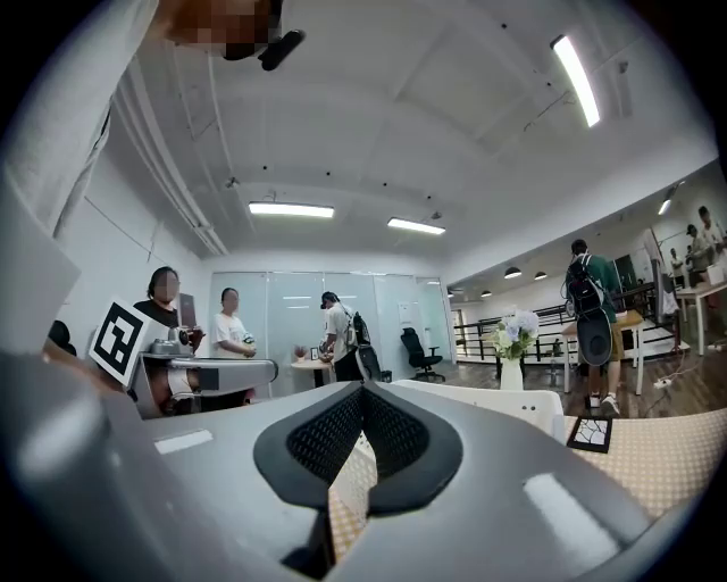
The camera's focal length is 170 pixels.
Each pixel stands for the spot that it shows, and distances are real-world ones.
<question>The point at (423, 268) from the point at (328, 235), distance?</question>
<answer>238 cm.</answer>
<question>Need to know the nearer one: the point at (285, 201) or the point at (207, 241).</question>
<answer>The point at (207, 241).</answer>
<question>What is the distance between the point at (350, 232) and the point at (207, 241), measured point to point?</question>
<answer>274 cm.</answer>
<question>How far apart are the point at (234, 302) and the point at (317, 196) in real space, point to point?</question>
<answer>228 cm.</answer>
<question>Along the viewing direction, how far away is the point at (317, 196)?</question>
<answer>274 cm.</answer>
